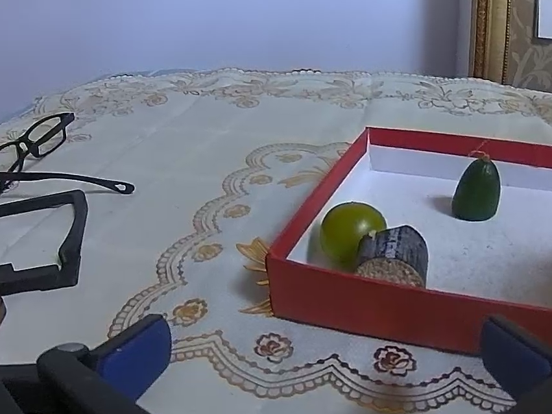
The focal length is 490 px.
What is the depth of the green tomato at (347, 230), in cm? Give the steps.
Physical size ~ 3.3 cm
Edge pixels: (327, 255), (368, 205)
Size in pixels = sqrt((368 - 327)**2 + (255 - 205)**2) = 65 px
Depth = focal length * physical size / size in pixels = 490 * 3.3 / 65 = 24.9 cm
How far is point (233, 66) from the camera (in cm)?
97.8
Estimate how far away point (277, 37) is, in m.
0.953
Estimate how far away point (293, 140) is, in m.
0.438
